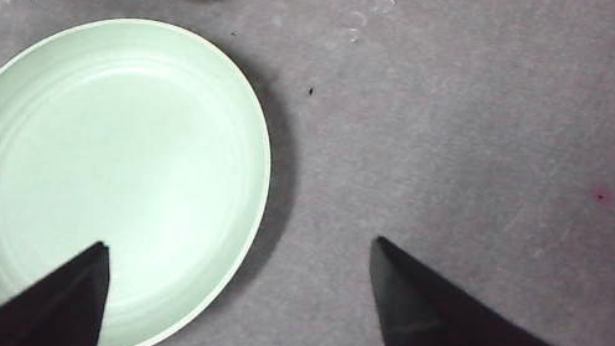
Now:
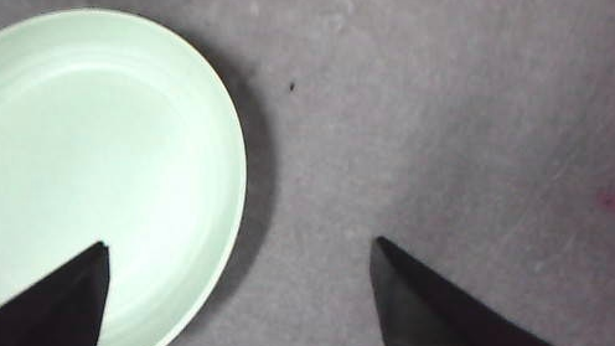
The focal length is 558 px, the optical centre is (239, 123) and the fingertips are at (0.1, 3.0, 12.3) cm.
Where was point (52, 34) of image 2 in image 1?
[93, 41]
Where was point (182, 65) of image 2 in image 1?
[213, 69]
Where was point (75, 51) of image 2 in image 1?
[113, 56]
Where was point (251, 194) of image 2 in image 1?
[273, 187]
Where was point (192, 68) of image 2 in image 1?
[222, 73]
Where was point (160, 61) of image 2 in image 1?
[192, 66]
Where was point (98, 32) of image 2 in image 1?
[135, 40]
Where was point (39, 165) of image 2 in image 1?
[77, 160]
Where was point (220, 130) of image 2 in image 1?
[246, 129]
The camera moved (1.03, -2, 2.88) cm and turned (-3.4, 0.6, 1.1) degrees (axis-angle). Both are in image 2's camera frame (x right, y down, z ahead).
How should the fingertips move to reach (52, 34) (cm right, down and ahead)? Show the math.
In image 1: (93, 41)
Lens distortion: small
Without the rotation = (93, 41) rotated by (3.4, -0.6, -1.1) degrees = (83, 9)
Disparity in x = 83 - 52 = 31 px
Pixels from centre = 83 - 239 = -156 px
Depth = (focal length * move right - pixels from centre * move ahead) / disparity = (558 * 1.03 - (-156) * 2.88) / 31 = (574.74 - (-449.28)) / 31 = 1024.02 / 31 = 33.0 cm
Right of the camera = (x - centre x) * depth / focal length = (52 - 239) * 33.0 / 558 = -11.1 cm
Down from the camera = (y - centre y) * depth / focal length = (34 - 123) * 33.0 / 558 = -5.3 cm
Offset = (right, down, depth) - fingertips = (-11.1, -5.3, 33.0) - (0.1, 3.0, 12.3) = (-11.2, -8.3, 20.7) cm
If I closed now, would that point be between the fingertips? no
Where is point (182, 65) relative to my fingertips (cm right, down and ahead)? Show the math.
In image 1: (213, 69)
Lens distortion: small
Without the rotation = (213, 69) rotated by (3.4, -0.6, -1.1) degrees = (206, 36)
Disparity in y = 36 - 65 = -29 px
Pixels from centre = 36 - 123 = -87 px
Depth = (focal length * move down - pixels from centre * move ahead) / disparity = (558 * (-2) - (-87) * 2.88) / (-29) = (-1116 - (-250.56)) / (-29) = -865.44 / (-29) = 29.8 cm
Right of the camera = (x - centre x) * depth / focal length = (182 - 239) * 29.8 / 558 = -3.0 cm
Down from the camera = (y - centre y) * depth / focal length = (65 - 123) * 29.8 / 558 = -3.1 cm
Offset = (right, down, depth) - fingertips = (-3.0, -3.1, 29.8) - (0.1, 3.0, 12.3) = (-3.1, -6.1, 17.5) cm
If I closed now, would that point be between the fingertips? no
